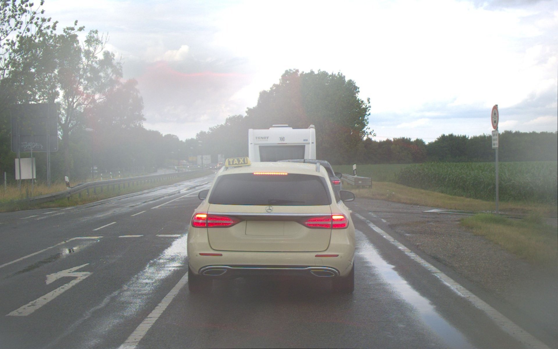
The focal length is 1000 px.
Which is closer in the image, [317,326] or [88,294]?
[317,326]

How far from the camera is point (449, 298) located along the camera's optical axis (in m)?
10.9

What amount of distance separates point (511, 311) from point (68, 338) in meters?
4.42

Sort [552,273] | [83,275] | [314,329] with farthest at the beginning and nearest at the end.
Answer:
[552,273] → [83,275] → [314,329]

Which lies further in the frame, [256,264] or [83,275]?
[83,275]

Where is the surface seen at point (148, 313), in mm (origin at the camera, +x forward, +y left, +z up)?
(9906, 1279, -1413)

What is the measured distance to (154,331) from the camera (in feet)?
28.7

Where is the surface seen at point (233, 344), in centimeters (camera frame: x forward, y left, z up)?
(816, 36, -141)

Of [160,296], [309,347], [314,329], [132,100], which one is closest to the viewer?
[309,347]

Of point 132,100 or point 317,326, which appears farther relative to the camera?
point 132,100

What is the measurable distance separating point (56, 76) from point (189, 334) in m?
49.3

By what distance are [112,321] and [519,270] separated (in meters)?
7.46

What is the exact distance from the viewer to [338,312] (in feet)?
32.7

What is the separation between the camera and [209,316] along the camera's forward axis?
9.71 meters

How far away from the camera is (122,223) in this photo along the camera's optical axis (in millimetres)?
24496

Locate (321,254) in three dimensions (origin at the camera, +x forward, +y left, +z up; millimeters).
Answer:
(10015, -450, -829)

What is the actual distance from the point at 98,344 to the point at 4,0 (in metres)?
49.9

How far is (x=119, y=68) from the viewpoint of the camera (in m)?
72.0

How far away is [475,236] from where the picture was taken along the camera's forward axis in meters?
20.9

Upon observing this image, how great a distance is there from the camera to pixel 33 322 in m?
9.32

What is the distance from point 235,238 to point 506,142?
15573mm

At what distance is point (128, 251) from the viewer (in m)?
16.7

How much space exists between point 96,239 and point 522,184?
1073 inches
